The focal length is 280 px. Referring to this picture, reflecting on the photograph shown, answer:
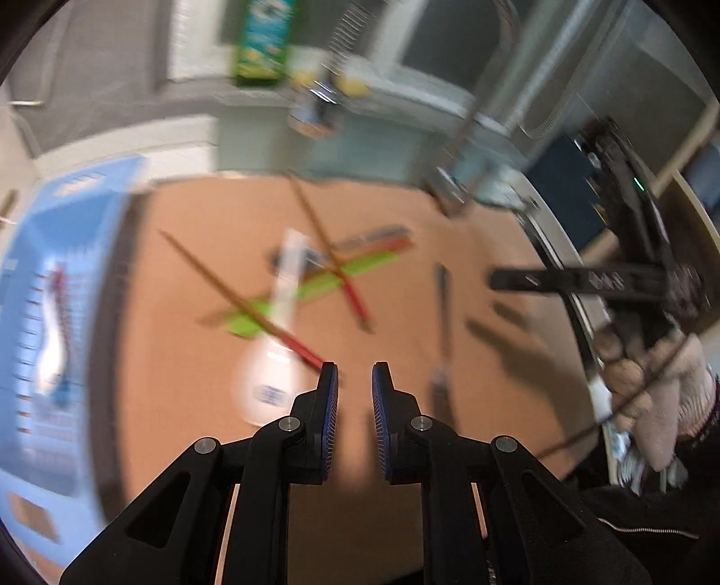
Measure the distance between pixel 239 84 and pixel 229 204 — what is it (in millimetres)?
243

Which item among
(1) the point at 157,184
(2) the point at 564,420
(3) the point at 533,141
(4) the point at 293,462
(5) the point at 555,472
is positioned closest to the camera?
(4) the point at 293,462

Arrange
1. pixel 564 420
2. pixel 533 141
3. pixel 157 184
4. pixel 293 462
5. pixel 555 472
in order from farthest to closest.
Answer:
pixel 533 141
pixel 157 184
pixel 564 420
pixel 555 472
pixel 293 462

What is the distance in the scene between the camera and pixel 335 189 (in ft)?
1.035

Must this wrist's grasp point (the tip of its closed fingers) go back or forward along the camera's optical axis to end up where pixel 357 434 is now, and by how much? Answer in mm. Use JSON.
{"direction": "forward", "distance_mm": 53}

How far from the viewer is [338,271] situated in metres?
0.249

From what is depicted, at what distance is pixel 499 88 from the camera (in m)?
0.492

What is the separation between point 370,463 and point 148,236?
0.959ft

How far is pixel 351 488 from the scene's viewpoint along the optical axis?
161 mm

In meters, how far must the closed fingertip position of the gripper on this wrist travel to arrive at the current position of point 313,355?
0.067

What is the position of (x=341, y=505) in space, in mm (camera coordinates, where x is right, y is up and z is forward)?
(-10, -142, 153)

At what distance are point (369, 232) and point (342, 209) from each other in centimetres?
4.2

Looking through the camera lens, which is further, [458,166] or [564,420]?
[458,166]

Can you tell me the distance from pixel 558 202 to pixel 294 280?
2.022 ft

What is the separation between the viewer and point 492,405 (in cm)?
22.4

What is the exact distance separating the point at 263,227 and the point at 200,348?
0.134 m

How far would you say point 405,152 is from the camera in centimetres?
36.7

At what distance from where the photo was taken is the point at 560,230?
1.562ft

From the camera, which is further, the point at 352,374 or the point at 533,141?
the point at 533,141

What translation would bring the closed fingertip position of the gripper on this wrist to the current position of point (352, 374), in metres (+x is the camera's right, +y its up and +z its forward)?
(-0.002, -0.023, 0.077)

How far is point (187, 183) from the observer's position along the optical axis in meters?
0.272

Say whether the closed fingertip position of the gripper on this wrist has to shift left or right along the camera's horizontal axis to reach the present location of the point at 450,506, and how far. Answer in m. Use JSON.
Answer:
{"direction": "right", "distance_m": 0.021}

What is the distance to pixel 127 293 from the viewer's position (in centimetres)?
18.9

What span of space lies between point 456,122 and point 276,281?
1.739 feet

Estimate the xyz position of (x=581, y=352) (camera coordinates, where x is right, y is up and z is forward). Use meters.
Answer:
(0.413, -0.099, 0.379)

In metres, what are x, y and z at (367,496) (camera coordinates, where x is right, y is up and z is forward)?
(0.009, -0.139, 0.160)

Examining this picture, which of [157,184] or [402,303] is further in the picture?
[157,184]
